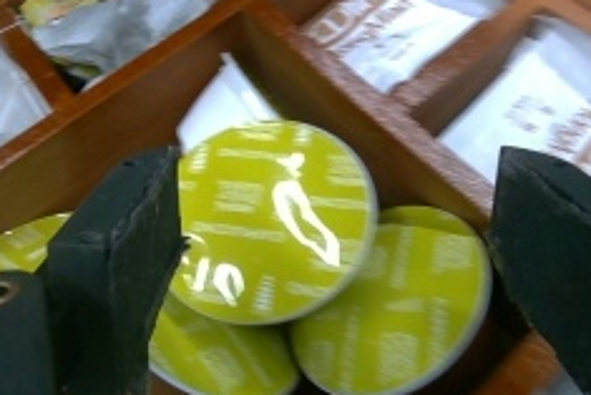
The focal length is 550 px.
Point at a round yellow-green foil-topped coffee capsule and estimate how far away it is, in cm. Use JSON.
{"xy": [275, 189], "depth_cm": 13.2}
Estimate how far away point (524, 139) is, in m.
0.146
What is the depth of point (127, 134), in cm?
17.3
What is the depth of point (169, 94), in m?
0.174
